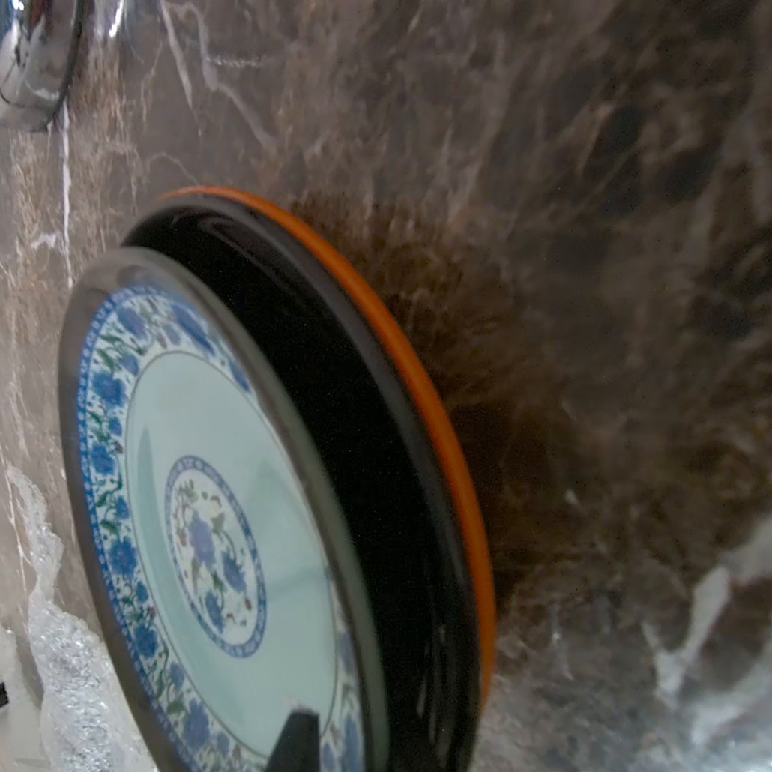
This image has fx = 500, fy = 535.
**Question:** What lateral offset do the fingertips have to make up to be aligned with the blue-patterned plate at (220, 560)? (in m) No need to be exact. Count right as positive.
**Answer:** -0.04

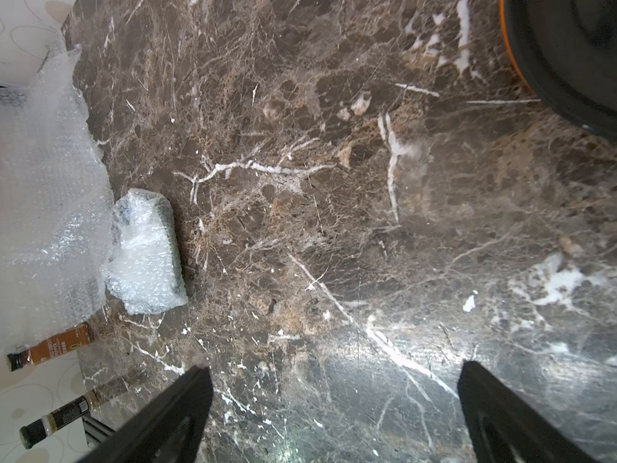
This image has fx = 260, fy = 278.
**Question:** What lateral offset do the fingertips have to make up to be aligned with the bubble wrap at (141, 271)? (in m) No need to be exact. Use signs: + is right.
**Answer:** -0.23

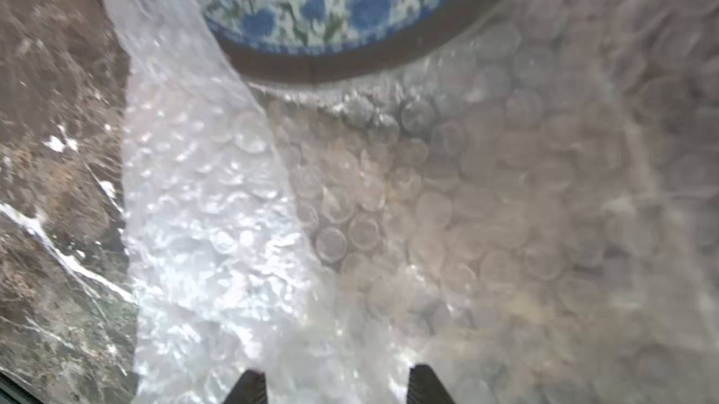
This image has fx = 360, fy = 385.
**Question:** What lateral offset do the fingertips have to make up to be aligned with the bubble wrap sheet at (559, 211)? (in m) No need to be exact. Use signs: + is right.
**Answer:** 0.06

